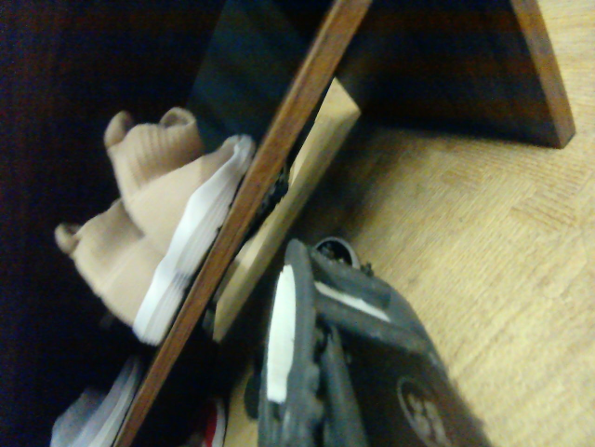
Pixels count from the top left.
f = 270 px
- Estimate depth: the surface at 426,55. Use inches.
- Close to 6.1in.
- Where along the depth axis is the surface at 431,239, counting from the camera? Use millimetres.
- About 172mm.
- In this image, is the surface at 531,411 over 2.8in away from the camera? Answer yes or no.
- yes
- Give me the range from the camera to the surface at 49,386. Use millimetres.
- It's 270mm away.
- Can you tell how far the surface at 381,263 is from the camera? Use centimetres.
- Roughly 19.9cm from the viewpoint.
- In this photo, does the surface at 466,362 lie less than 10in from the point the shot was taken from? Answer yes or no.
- yes
